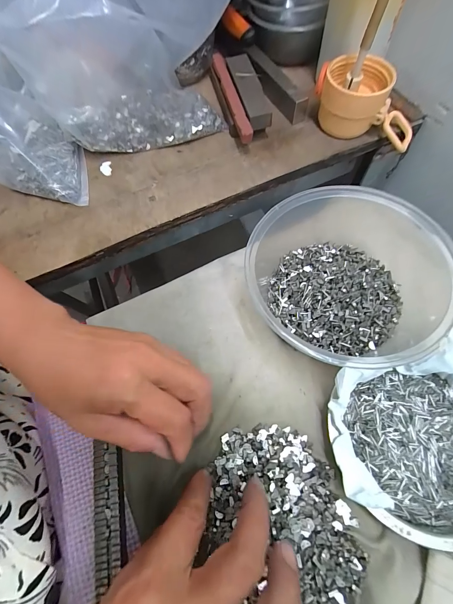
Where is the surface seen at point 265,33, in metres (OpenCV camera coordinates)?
(0.045, -0.307, 0.318)

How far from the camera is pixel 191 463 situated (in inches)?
8.13

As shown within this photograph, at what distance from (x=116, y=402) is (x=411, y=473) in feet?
0.675

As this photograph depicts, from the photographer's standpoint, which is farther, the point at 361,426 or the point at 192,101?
the point at 192,101

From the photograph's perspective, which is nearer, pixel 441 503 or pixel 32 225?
pixel 441 503

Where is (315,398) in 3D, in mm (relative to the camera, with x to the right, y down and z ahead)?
(72, 78, 225)

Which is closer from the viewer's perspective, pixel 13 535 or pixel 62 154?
pixel 13 535

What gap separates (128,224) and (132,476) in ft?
0.713

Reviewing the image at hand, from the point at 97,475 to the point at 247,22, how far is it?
48.1cm

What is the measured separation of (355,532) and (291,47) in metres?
0.474

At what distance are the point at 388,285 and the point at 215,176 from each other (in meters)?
0.198

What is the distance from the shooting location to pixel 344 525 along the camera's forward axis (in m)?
0.186

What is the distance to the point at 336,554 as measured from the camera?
0.579 ft

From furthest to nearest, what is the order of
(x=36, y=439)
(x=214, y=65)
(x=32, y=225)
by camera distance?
(x=214, y=65)
(x=32, y=225)
(x=36, y=439)

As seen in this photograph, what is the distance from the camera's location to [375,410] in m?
0.216

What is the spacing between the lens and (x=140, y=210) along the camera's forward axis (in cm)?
28.0

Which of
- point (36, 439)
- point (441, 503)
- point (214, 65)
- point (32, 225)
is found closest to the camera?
point (441, 503)

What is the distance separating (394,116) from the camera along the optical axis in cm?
28.9

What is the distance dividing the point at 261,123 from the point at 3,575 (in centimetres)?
39.8

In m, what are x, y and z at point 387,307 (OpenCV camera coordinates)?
(0.129, 0.005, 0.223)

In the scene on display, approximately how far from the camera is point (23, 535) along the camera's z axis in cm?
16.0

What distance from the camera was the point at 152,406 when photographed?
154mm

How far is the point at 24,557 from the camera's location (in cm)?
16.1
